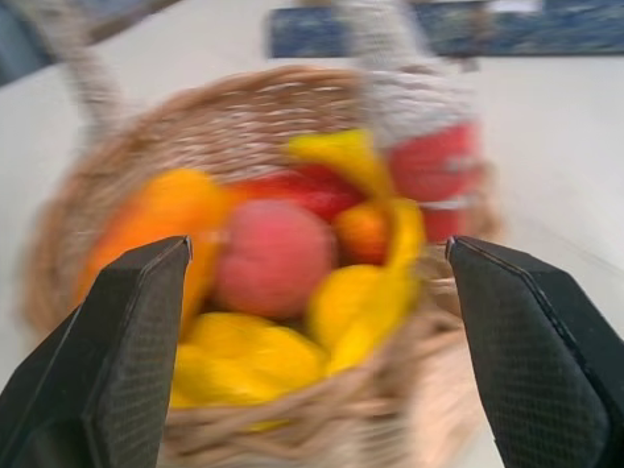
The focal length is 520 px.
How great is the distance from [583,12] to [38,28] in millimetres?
397

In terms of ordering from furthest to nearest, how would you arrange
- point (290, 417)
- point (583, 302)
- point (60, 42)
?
point (60, 42) → point (290, 417) → point (583, 302)

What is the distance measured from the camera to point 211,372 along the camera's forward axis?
183mm

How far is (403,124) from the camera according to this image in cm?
15.4

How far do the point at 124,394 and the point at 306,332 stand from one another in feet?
0.523

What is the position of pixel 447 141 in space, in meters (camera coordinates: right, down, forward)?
(0.039, -0.027, 0.153)

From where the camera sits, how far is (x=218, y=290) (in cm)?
21.9

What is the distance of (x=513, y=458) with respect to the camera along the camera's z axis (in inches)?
3.13

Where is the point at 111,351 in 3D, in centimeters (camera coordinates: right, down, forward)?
(-2.5, 1.4, 6.3)

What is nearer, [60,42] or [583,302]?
[583,302]

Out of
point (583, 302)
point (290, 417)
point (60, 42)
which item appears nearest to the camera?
point (583, 302)

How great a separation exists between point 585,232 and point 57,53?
28.4 centimetres

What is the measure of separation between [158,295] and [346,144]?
7.28 inches

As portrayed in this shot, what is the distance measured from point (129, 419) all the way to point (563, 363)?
5.5 centimetres

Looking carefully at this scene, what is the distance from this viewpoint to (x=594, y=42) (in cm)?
41.4

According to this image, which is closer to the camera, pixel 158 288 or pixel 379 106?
pixel 158 288

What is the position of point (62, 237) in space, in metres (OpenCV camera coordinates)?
(-0.109, 0.002, 0.220)

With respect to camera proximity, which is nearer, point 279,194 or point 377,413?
point 377,413

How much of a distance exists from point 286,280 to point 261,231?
0.023 meters

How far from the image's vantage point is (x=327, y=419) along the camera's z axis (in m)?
0.127

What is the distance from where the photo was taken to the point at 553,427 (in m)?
0.069

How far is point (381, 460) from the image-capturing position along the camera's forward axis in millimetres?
143

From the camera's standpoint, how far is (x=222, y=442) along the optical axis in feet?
0.426
